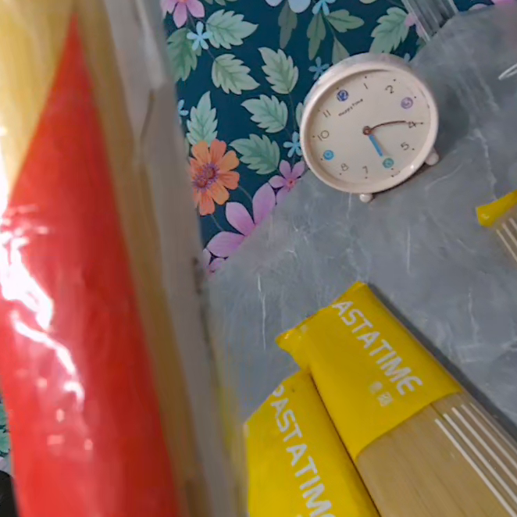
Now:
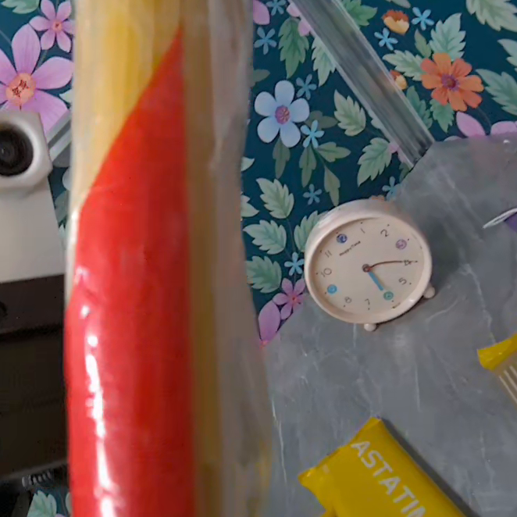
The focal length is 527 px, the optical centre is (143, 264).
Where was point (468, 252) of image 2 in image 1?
[479, 117]
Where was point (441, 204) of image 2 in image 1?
[456, 72]
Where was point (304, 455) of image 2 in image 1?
[284, 322]
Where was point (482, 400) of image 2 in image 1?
[475, 258]
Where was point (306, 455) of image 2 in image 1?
[287, 322]
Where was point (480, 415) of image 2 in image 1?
[472, 273]
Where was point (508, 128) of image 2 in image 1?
out of view
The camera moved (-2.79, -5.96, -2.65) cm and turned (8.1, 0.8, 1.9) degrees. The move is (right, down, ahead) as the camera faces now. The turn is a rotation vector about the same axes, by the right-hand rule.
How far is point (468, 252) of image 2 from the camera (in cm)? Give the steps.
Same point in image 1: (479, 117)
Lens distortion: small, but non-square pixels can throw off triangulation
Estimated depth ≈ 55.9 cm
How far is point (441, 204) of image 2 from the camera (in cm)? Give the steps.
Same point in image 1: (456, 72)
Lens distortion: small, but non-square pixels can throw off triangulation
Estimated depth ≈ 65.2 cm
